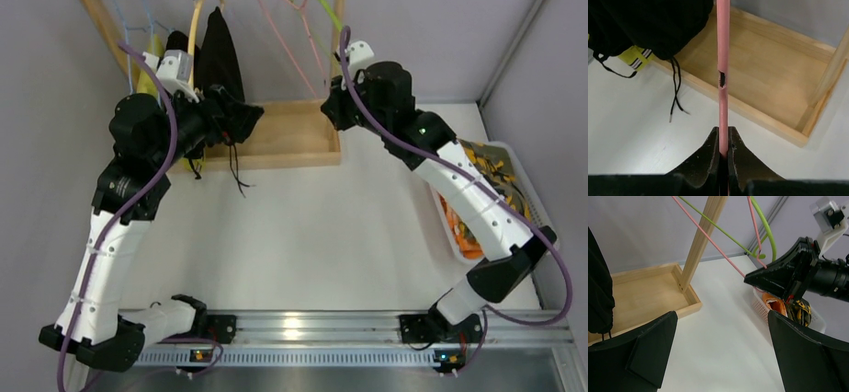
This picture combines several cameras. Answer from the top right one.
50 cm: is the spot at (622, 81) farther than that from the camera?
yes
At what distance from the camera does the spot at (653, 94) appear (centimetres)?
Somewhere near 60.3 cm.
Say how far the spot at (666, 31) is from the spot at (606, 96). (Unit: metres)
It comes to 0.333 m.
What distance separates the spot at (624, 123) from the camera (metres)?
0.583 m, roughly.
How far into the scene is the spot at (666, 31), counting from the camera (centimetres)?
Its depth is about 39.2 cm.
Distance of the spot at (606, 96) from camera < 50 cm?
no
